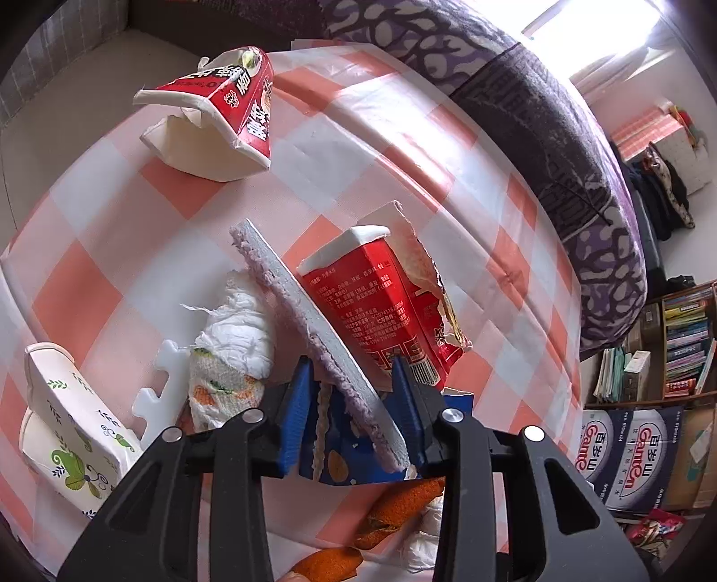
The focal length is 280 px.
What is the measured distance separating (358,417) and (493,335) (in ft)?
0.454

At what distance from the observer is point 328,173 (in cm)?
16.5

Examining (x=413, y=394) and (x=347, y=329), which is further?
(x=347, y=329)

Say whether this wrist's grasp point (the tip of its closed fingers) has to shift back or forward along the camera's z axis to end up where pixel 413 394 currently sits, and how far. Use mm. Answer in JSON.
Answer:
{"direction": "back", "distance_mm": 41}

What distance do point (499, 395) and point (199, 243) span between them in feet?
0.781

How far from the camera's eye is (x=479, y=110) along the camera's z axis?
26.8cm

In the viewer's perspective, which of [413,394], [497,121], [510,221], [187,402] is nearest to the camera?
[413,394]

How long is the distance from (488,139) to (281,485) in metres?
0.388

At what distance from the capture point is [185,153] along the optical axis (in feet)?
0.390

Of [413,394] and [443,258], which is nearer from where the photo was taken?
[413,394]

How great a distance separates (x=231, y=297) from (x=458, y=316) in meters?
0.147

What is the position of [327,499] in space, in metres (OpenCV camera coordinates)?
(-0.015, 0.120, 0.130)

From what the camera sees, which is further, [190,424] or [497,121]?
[497,121]

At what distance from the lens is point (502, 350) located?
0.198 meters

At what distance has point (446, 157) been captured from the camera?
20.9cm

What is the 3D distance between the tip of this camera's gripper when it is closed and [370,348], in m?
0.013

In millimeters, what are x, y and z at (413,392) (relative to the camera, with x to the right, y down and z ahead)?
(21, 33, 90)

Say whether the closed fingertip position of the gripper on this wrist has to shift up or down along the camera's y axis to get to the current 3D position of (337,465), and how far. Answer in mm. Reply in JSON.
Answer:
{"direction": "down", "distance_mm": 51}

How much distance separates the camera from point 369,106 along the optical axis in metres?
0.189

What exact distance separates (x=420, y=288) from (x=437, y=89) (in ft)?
0.939

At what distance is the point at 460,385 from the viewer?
0.178 meters

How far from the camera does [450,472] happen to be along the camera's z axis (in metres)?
0.060

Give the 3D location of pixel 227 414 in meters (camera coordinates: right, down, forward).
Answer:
(-0.052, 0.049, 0.099)

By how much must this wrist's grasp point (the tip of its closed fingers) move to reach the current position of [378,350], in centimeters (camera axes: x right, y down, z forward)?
(1.3, -0.9, 0.1)

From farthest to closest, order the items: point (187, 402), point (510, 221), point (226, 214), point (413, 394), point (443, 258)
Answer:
1. point (510, 221)
2. point (443, 258)
3. point (226, 214)
4. point (187, 402)
5. point (413, 394)

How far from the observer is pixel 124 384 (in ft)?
0.334
